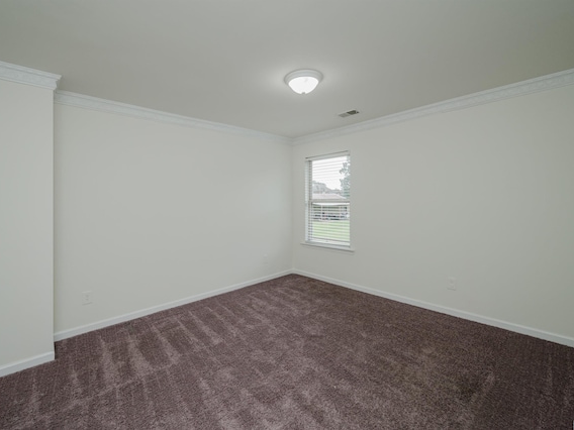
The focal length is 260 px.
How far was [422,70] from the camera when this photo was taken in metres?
2.39

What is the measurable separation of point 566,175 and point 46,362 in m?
4.97

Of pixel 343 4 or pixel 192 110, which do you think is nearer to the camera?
pixel 343 4

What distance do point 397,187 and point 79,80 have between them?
3.77 metres

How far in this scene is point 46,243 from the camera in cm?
224

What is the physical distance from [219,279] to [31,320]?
2.09 meters

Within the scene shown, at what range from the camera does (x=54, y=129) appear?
8.33 feet

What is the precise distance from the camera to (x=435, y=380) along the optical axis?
2066 millimetres

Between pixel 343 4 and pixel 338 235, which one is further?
pixel 338 235

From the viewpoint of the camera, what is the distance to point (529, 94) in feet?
8.88

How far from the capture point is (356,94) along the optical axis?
289cm

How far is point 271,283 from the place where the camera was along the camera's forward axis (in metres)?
4.41

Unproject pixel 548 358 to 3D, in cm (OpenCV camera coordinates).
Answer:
(222, 123, 235)

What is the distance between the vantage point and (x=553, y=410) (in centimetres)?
179

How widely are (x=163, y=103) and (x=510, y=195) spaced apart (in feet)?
12.8

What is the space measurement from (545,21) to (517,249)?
2031 millimetres

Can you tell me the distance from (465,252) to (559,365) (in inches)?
47.1

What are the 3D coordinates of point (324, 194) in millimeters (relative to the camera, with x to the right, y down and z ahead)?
(637, -359, 4565)

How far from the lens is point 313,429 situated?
1.59 m

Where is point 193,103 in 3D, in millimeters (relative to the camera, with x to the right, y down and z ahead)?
(-1087, -1289, 2986)

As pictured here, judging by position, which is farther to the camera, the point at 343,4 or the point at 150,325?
the point at 150,325

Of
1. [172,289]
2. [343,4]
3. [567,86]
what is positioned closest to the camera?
[343,4]

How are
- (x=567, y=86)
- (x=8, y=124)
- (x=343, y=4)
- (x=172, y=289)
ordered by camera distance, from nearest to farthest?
(x=343, y=4), (x=8, y=124), (x=567, y=86), (x=172, y=289)
